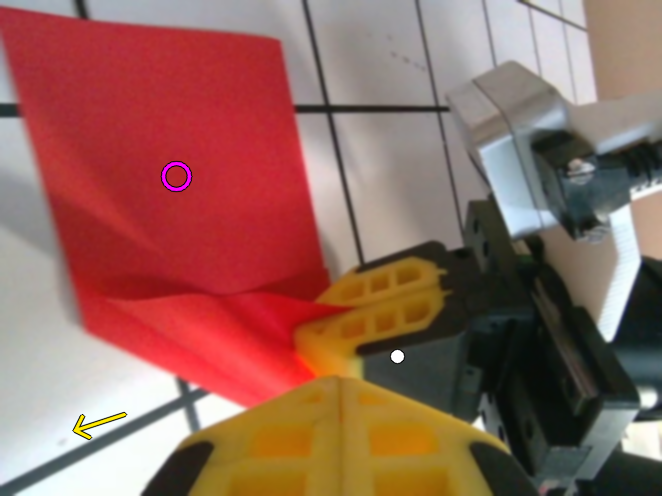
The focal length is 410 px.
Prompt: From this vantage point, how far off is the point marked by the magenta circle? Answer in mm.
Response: 145 mm

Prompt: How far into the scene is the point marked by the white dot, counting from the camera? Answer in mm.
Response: 136 mm

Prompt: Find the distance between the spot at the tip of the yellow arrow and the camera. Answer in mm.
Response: 118 mm

